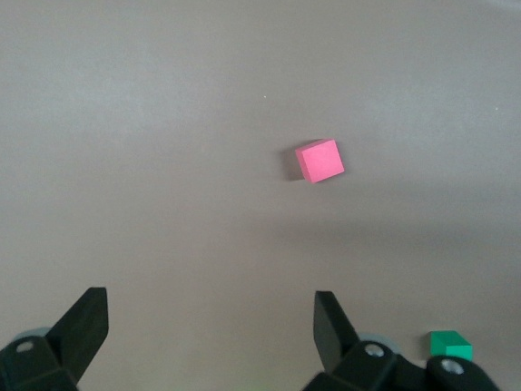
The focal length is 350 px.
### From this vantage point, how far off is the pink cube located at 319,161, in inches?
23.6 inches, roughly.

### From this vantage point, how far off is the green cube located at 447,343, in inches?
26.1 inches, roughly.

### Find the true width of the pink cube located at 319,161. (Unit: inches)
I'd put it at 2.7 inches.

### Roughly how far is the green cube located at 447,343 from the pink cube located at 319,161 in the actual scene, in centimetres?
I'd say 43.4 centimetres.

